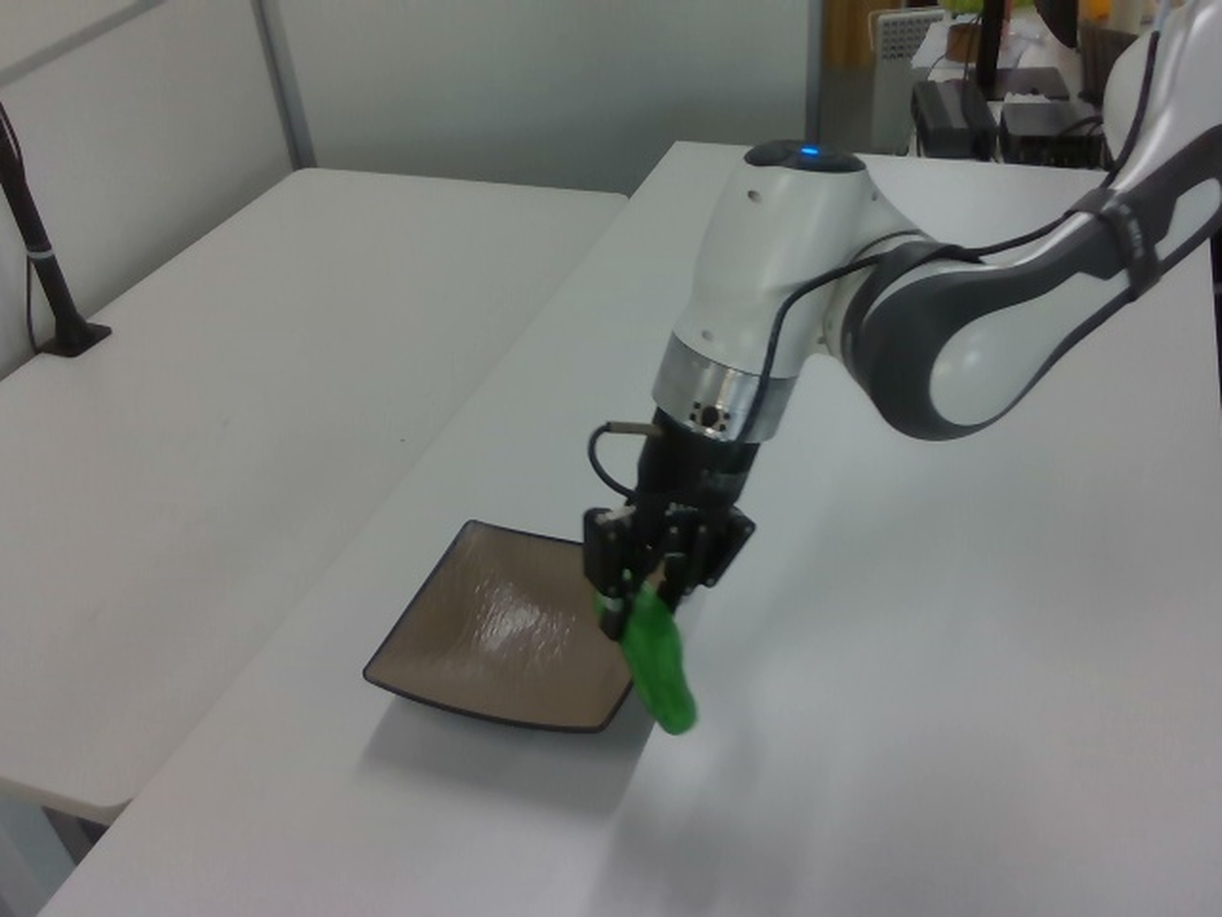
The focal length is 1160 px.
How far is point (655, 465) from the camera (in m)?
0.763
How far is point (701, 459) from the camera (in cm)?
74.7
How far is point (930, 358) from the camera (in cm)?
64.5
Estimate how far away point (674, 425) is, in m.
0.772
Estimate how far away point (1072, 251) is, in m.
0.651
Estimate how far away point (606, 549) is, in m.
0.772
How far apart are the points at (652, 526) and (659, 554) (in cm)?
2.3
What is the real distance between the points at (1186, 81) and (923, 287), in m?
0.205
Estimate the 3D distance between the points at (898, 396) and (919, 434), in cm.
3.5
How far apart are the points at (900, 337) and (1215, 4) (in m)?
0.295
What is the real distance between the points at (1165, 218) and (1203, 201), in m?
0.028
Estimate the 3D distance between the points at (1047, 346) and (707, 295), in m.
0.199
